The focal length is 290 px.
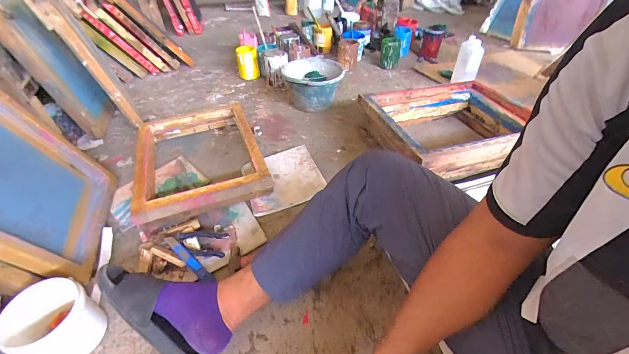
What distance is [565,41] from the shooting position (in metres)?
1.29

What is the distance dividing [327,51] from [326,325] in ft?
4.37

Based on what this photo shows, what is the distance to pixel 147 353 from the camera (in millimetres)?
559

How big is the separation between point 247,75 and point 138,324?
1170 millimetres

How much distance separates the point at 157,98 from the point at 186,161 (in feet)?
1.48

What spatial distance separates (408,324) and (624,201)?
0.29 m

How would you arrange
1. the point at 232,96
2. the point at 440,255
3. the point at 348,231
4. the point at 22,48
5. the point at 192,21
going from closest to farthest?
1. the point at 440,255
2. the point at 348,231
3. the point at 22,48
4. the point at 232,96
5. the point at 192,21

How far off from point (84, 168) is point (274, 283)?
2.072ft

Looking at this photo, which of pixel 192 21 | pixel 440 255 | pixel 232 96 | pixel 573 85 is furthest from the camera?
pixel 192 21

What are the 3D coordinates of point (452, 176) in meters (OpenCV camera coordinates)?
(0.386, -0.001, 0.808)

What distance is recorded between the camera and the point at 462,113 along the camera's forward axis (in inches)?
41.40

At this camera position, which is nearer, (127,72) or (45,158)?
(45,158)

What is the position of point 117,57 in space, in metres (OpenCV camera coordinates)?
(-0.849, -0.516, 1.243)

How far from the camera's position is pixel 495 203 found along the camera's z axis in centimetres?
35.1

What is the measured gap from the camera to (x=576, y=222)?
256 millimetres

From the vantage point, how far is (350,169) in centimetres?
55.3

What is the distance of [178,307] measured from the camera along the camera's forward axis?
55.3cm

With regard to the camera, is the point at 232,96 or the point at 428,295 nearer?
the point at 428,295

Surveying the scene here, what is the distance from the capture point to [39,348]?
49.1cm

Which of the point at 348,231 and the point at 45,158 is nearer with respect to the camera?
the point at 348,231

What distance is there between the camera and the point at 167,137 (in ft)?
3.30

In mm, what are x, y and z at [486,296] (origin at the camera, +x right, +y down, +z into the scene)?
(227, 158, 382)

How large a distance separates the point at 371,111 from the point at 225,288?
0.67 meters
